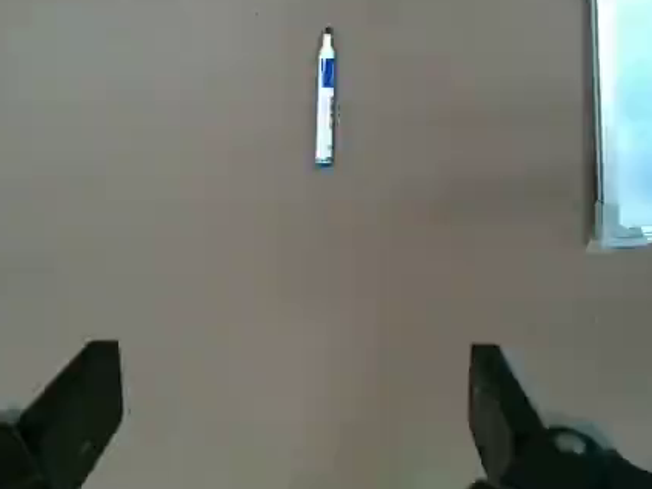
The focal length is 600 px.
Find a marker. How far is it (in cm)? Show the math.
Pixel: (326, 99)
Edge pixels: (324, 167), (328, 28)
Size in the image = √((328 - 324)² + (167 - 28)²) = 139 px
Physical size ≈ 13.6 cm
Depth = focal length · physical size / size in the image = 600 · 13.6 / 139 = 58.7 cm
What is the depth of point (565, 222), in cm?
60.6
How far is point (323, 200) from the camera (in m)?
0.610
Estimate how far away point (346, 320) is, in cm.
62.9
